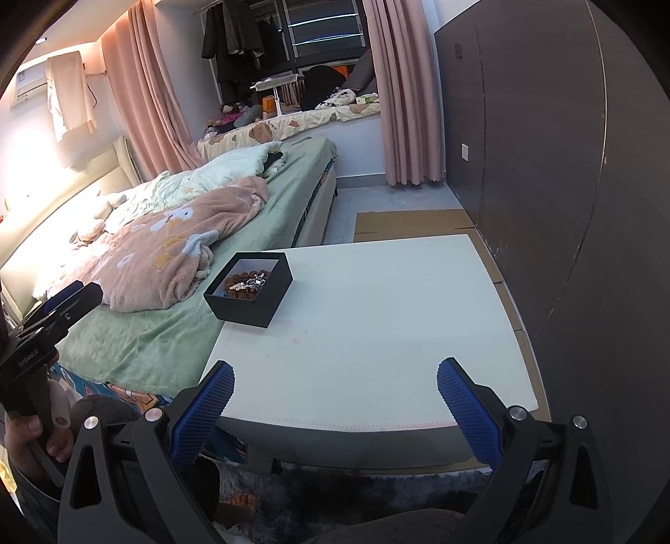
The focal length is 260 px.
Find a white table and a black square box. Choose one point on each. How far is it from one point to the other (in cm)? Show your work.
White table: pixel (377, 318), depth: about 37.1 cm
Black square box: pixel (248, 301), depth: about 35.8 cm
Gap in the image plane: about 18.8 cm
Depth gap = 37.1 - 35.8 = 1.3 cm
Total distance = sqrt(gap in the image plane^2 + depth gap^2) = sqrt(18.8^2 + 1.3^2) = 18.8 cm
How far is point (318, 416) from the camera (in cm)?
27.1
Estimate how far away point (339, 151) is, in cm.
175.6
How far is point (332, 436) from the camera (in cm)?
27.3
